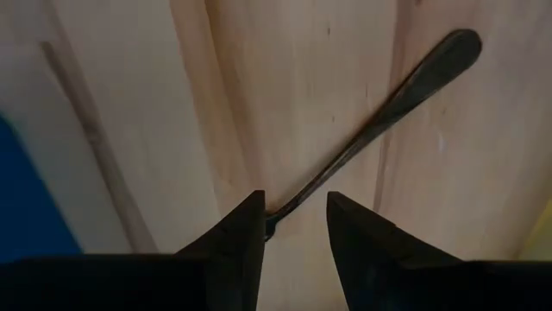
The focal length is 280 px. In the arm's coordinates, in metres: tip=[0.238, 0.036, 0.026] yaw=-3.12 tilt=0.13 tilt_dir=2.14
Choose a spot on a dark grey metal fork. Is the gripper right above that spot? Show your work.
Dark grey metal fork: pixel (371, 130)
Going straight down, the gripper lands at: (291, 157)
Offset right in the image ≈ 0.041 m
Offset up in the image ≈ 0.014 m
Image right, in the arm's axes = (cos(yaw), sin(yaw)) = (cos(-3.12), sin(-3.12)) = (-1.000, -0.022)
Image up, in the arm's axes = (-sin(yaw), cos(yaw)) = (0.022, -1.000)
Move = offset right × image right + offset up × image up = 0.041 × (-1.000, -0.022) + 0.014 × (0.022, -1.000) = (-0.041, -0.015) m
New position = tip + move = (0.238, 0.036) + (-0.041, -0.015) = (0.197, 0.021) m
Length of the move = √((-0.041)² + (-0.015)²) = 0.044 m
Lined up (within 0.02 m)? 0.044 ≥ 0.02, so no
